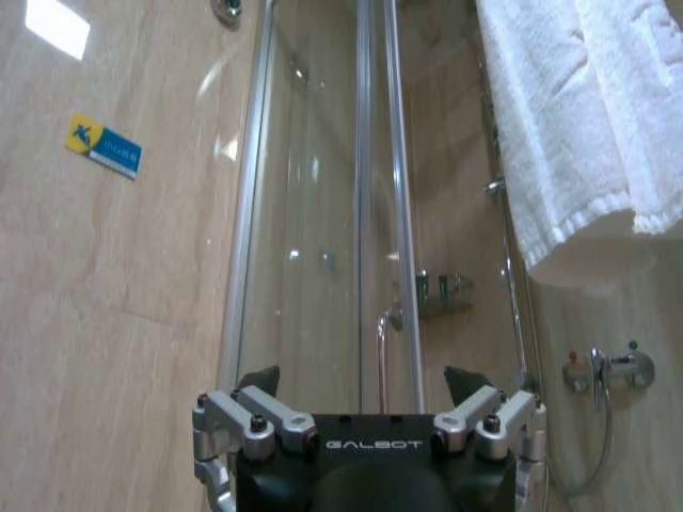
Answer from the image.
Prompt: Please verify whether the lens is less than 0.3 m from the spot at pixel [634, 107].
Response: No

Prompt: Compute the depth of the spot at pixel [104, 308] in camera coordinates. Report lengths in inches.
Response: 24.2 in

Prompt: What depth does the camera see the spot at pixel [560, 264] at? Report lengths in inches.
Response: 15.5 in

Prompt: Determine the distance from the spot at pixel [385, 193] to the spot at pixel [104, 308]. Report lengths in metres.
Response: 0.517 m

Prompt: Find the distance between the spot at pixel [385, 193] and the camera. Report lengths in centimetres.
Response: 57.5 cm

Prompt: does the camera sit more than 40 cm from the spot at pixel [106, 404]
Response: Yes

